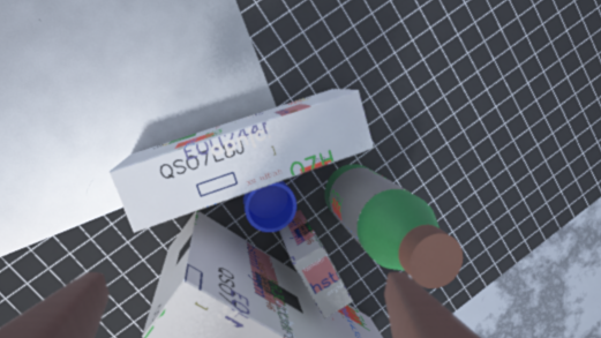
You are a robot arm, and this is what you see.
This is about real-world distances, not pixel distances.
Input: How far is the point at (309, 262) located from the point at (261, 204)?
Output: Around 74 mm.
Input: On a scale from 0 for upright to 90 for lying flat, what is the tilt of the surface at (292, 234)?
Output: Around 0 deg.
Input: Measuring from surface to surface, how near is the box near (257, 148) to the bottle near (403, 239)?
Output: Around 23 mm.
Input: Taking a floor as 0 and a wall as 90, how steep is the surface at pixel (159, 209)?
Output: Around 0 deg.
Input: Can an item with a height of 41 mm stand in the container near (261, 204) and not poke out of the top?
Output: No.
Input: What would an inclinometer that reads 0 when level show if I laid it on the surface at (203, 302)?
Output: Around 0 deg.
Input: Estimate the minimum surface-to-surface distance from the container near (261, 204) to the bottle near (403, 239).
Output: Around 30 mm.
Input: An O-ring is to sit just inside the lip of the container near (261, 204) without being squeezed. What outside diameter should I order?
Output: Around 33 mm.
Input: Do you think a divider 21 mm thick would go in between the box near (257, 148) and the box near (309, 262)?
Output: Yes.
